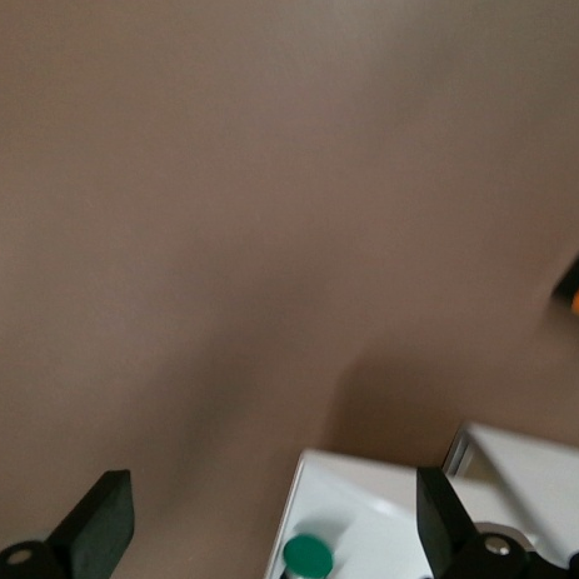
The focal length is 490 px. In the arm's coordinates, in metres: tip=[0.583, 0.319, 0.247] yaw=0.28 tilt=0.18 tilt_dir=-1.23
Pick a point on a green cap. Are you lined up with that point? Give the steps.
Green cap: pixel (310, 558)
Going straight down, the gripper lands at: (287, 286)
Offset right in the picture ≈ 0.016 m
Offset up in the picture ≈ -0.219 m
Picture right, in the arm's axes = (cos(yaw), sin(yaw)) = (cos(0.28), sin(0.28)) = (0.961, 0.276)
Picture up, in the arm's axes = (-sin(yaw), cos(yaw)) = (-0.276, 0.961)
Move = offset right × picture right + offset up × picture up = 0.016 × (0.961, 0.276) + (-0.219) × (-0.276, 0.961) = (0.076, -0.206) m
Goal = tip + move = (0.583, 0.319) + (0.076, -0.206) = (0.659, 0.113) m
Distance to move = √(0.076² + (-0.206)²) = 0.220 m
Lined up (within 0.02 m)? 0.220 ≥ 0.02, so no
